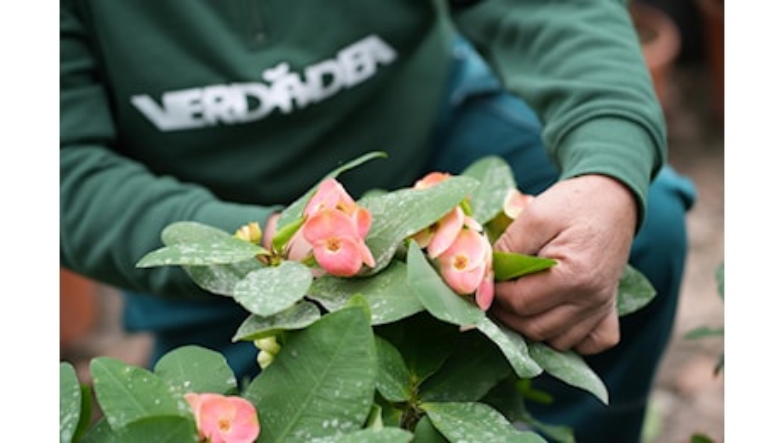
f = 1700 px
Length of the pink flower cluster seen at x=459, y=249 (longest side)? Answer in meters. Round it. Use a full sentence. A ruler laid along the pink flower cluster seen at x=459, y=249 would read about 0.09 meters.
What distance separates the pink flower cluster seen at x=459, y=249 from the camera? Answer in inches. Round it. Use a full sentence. From the viewpoint of this photo, the pink flower cluster seen at x=459, y=249 is 41 inches away.
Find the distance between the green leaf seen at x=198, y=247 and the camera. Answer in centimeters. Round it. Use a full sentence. From the lens, the green leaf seen at x=198, y=247 is about 103 centimeters away.
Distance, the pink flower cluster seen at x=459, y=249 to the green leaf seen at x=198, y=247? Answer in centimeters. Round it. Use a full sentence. The direct distance between the pink flower cluster seen at x=459, y=249 and the green leaf seen at x=198, y=247 works out to 16 centimeters.
